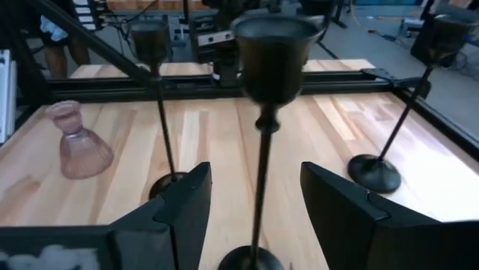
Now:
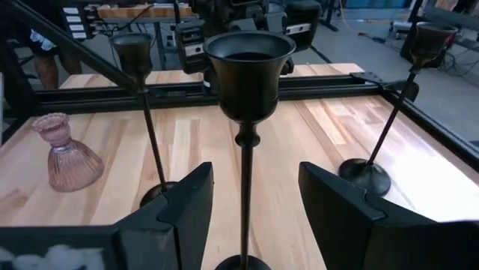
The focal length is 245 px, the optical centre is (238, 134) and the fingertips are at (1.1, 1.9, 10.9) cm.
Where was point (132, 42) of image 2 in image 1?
[148, 29]
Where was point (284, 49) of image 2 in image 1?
[311, 31]
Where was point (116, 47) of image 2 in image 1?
[131, 35]
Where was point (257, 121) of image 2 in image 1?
[279, 105]
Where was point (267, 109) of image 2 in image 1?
[290, 92]
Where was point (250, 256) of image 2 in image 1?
[259, 248]
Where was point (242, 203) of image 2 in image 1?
[256, 192]
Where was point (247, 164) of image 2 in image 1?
[265, 151]
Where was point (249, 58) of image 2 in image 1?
[277, 39]
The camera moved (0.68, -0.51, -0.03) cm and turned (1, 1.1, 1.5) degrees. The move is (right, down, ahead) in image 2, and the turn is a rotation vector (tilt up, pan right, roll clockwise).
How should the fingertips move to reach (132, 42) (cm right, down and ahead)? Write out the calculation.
In image 1: (148, 29)
Lens distortion: small, but there's too little parallax to triangulate reliably
Depth ≈ 18.0 cm
Right of the camera = (x - centre x) * depth / focal length = (132 - 238) * 18.0 / 245 = -7.8 cm
Down from the camera = (y - centre y) * depth / focal length = (42 - 134) * 18.0 / 245 = -6.8 cm
Offset = (right, down, depth) - fingertips = (-7.8, -6.8, 18.0) - (1.1, 1.9, 10.9) = (-8.9, -8.7, 7.1) cm
Between the fingers? no
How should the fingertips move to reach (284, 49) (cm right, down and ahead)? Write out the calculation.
In image 1: (311, 31)
Lens distortion: small
Corrected for the turn = (311, 31) rotated by (-1, -1.1, -1.5) degrees = (303, 35)
Shift in x = 303 - 284 = 19 px
Pixels from centre = 303 - 238 = 65 px
Depth = (focal length * move right - pixels from centre * move ahead) / shift = (245 * 0.68 - 65 * (-0.03)) / 19 = (166.6 - (-1.95)) / 19 = 168.55 / 19 = 8.9 cm
Right of the camera = (x - centre x) * depth / focal length = (284 - 238) * 8.9 / 245 = 1.7 cm
Down from the camera = (y - centre y) * depth / focal length = (49 - 134) * 8.9 / 245 = -3.1 cm
Offset = (right, down, depth) - fingertips = (1.7, -3.1, 8.9) - (1.1, 1.9, 10.9) = (0.6, -5.0, -2.0) cm
Between the fingers? no
